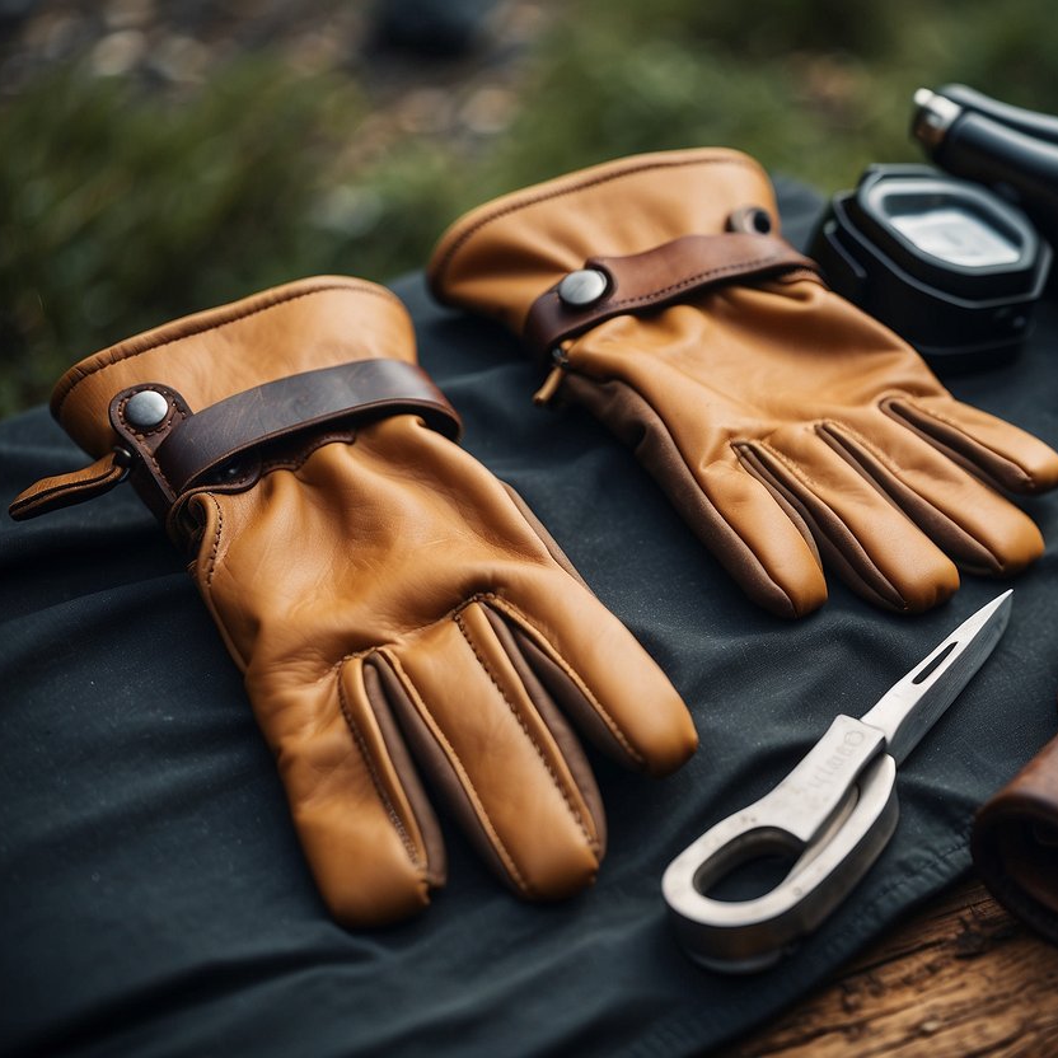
### Quick sanity check: the tan leather glove at (373, 593) more than 26 cm out from the camera?
Yes.

### Quick sanity check: the spot at (761, 417) more than 100 cm out from the camera?
No.

### Quick sanity check: the spot at (537, 895) more than 80 cm out from the camera?
No.

### Quick sanity check: the spot at (625, 541) more than 90 cm out from the camera?
No.

